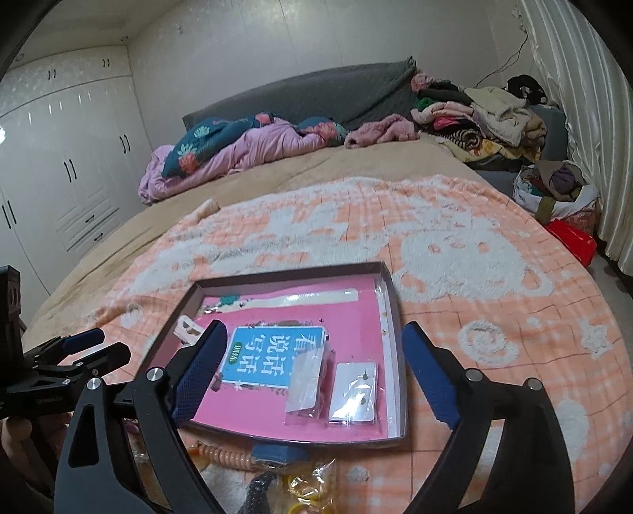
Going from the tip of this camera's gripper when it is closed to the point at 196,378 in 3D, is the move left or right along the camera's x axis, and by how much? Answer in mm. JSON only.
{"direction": "left", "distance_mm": 47}

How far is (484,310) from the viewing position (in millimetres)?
239

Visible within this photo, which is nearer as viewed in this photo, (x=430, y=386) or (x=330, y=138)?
(x=430, y=386)

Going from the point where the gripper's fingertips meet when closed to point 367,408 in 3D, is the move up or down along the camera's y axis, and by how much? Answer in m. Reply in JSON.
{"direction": "down", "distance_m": 0.094}

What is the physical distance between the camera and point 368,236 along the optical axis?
0.443 m

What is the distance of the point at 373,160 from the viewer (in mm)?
926

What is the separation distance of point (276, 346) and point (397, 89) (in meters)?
1.978

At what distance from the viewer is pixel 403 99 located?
149.4 cm

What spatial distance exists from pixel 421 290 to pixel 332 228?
25.2 centimetres

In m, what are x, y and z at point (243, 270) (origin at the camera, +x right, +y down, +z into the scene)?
(-0.131, 0.019, 0.433)

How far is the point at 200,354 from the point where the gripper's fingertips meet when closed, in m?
0.064

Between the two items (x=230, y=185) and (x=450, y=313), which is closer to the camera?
(x=450, y=313)

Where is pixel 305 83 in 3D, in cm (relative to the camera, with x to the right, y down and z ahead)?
(-7.2, -143.6, 159.8)

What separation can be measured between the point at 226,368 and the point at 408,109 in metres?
1.998

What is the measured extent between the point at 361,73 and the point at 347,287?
6.373 ft

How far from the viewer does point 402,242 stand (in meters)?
0.406

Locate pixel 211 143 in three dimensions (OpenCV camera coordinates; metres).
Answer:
(-0.649, -0.736, 1.314)

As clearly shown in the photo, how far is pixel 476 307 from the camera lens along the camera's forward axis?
0.249m

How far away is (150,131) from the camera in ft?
6.876

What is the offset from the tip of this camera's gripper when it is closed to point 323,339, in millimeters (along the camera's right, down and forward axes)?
(9, 55, 139)

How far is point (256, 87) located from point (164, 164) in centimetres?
112.0

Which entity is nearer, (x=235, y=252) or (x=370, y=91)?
(x=235, y=252)

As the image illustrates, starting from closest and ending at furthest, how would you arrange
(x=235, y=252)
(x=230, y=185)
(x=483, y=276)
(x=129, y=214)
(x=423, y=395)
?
(x=423, y=395), (x=483, y=276), (x=235, y=252), (x=230, y=185), (x=129, y=214)

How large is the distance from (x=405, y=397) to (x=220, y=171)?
5.086ft

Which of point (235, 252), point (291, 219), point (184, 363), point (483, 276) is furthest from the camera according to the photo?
point (291, 219)

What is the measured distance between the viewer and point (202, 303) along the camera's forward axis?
1.227ft

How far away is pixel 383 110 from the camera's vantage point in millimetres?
1574
